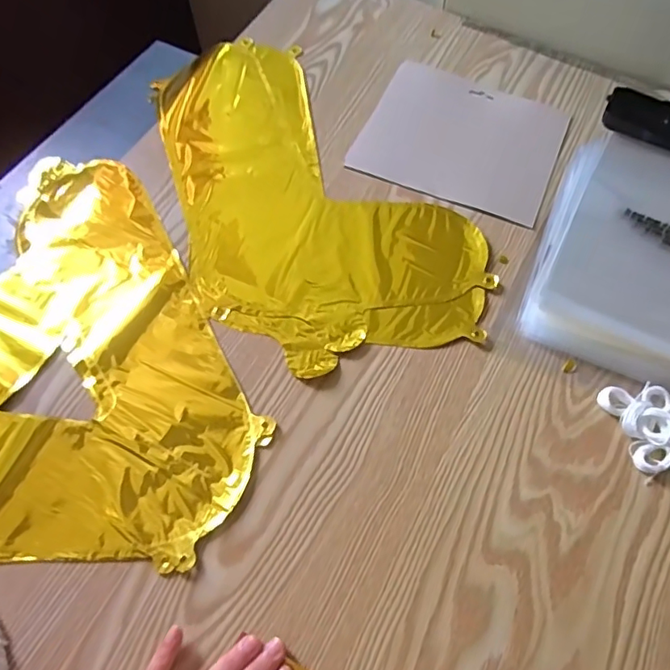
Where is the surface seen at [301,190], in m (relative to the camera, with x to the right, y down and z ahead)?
(-0.032, -0.140, 0.545)

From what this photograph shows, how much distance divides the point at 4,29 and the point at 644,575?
3.843 feet

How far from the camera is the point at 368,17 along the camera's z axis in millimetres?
676

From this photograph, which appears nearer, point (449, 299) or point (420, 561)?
point (420, 561)

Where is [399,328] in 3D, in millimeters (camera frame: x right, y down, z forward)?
(55, -5, 464)

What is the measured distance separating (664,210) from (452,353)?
0.242 meters

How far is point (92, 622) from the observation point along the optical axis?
361 millimetres

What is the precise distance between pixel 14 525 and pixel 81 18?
1.047 m

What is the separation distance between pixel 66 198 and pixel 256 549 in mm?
389

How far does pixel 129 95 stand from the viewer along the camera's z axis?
638mm

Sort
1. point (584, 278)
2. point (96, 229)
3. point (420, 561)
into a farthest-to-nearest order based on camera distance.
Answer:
point (96, 229), point (584, 278), point (420, 561)

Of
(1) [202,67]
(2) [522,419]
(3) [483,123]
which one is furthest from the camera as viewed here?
(1) [202,67]

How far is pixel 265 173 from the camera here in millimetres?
558

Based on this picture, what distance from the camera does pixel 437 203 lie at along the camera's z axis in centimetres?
53.7

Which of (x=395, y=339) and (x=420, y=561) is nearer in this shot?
(x=420, y=561)

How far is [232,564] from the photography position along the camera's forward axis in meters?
0.376

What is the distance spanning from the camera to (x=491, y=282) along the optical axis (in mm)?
481

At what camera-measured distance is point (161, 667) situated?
33.6 centimetres

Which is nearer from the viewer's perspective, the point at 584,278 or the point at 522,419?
the point at 522,419

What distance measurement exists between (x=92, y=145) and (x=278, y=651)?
549 mm

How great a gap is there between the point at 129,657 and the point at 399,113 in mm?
548

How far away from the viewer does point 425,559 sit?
1.226 ft

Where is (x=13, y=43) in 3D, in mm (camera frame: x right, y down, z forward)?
(-545, -494, 984)
